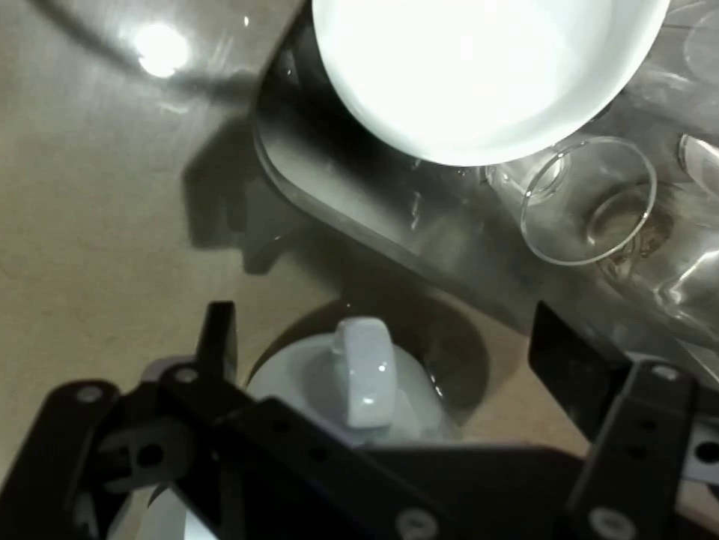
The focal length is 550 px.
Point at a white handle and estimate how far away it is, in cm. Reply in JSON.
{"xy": [362, 347], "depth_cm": 14.4}
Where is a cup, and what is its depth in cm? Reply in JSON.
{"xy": [555, 186], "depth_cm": 33.9}
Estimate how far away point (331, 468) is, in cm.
8.2
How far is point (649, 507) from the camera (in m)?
0.07
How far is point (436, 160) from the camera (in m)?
0.28
